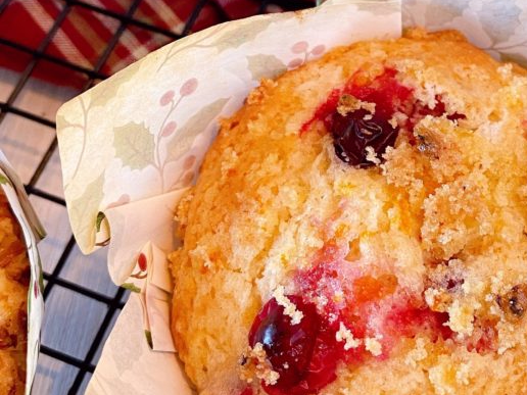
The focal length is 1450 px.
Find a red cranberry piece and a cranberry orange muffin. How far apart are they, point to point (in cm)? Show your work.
Red cranberry piece: pixel (297, 348), depth ≈ 20.2 cm
Cranberry orange muffin: pixel (419, 284), depth ≈ 20.6 cm
Difference in the image plane ≈ 1.9 cm
Depth difference = 20.6 - 20.2 = 0.4 cm
Straight-line distance = sqrt(difference in the image plane^2 + depth difference^2) = sqrt(1.9^2 + 0.4^2) = 1.9 cm
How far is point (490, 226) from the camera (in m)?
0.209
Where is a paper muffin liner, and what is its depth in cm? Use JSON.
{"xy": [508, 15], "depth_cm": 23.2}
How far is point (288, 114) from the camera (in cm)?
22.0
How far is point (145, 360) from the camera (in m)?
0.213
